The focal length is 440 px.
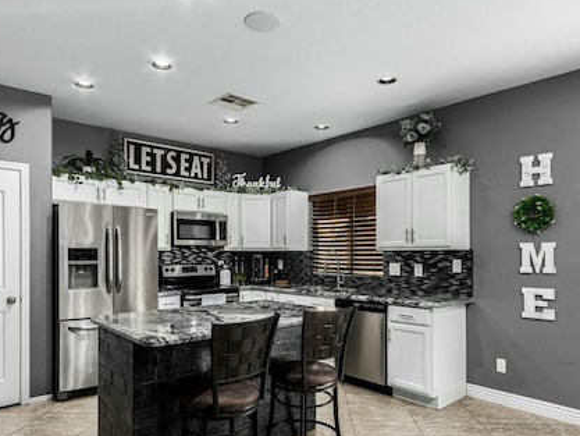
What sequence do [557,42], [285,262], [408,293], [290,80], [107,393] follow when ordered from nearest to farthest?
[107,393] → [557,42] → [290,80] → [408,293] → [285,262]

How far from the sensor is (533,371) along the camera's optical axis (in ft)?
11.7

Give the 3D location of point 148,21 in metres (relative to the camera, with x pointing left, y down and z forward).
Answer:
(0.87, -1.19, 2.81)

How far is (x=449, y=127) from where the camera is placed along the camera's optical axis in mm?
4319

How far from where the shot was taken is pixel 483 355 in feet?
12.8

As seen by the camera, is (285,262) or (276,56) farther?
(285,262)

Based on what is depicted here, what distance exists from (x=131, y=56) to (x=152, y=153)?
88.7 inches

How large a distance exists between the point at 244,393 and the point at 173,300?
2.74 metres

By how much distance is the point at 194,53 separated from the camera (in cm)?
325

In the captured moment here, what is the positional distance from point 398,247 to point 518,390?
1605mm

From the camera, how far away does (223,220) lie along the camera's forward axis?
5.70 meters

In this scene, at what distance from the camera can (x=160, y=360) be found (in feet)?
7.91

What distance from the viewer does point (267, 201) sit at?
19.1 ft

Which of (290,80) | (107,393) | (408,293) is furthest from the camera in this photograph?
(408,293)

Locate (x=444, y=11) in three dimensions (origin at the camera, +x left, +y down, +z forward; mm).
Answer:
(-909, -1205, 2705)

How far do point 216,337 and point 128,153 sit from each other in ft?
12.2

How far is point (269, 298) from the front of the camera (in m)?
5.34

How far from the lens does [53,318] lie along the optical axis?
3955 mm

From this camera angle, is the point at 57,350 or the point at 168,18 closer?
the point at 168,18

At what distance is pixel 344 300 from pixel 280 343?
4.91 feet

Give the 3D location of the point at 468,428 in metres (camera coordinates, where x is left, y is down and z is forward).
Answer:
(-1.35, 1.59, 3.26)

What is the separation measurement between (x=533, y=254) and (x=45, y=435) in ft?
13.1

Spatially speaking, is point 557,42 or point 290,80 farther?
point 290,80
